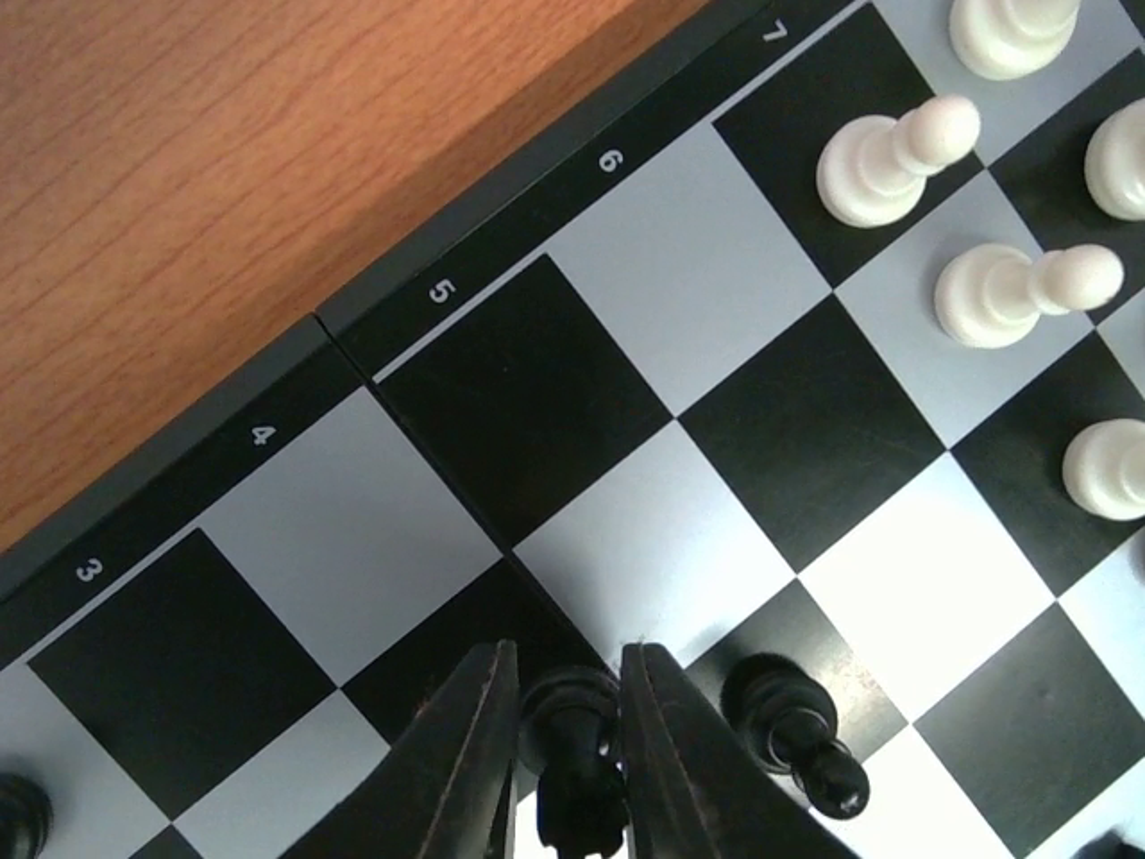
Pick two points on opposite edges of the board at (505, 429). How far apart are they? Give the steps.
Physical size ≈ 14.2 cm
Opposite edges: (165, 429), (1079, 429)
Apparent size = 1079 − 165 = 914 px
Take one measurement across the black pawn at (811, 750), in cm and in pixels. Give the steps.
Physical size ≈ 2.7 cm
Opposite edges: (741, 661), (860, 811)
Apparent size = √((860 − 741)² + (811 − 661)²) = 191 px
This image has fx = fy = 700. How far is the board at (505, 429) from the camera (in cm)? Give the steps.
Depth = focal length × physical size ÷ apparent size = 700 × 14.2 ÷ 914 = 10.9 cm
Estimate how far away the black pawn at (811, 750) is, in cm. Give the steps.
Depth = focal length × physical size ÷ apparent size = 700 × 2.7 ÷ 191 = 9.9 cm
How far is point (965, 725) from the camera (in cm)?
11.3
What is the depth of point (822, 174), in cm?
10.4
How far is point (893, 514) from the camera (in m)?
0.110
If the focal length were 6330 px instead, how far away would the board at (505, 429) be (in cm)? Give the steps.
Depth = focal length × physical size ÷ apparent size = 6330 × 14.2 ÷ 914 = 98.3 cm
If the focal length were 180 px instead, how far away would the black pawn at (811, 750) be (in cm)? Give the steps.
Depth = focal length × physical size ÷ apparent size = 180 × 2.7 ÷ 191 = 2.5 cm
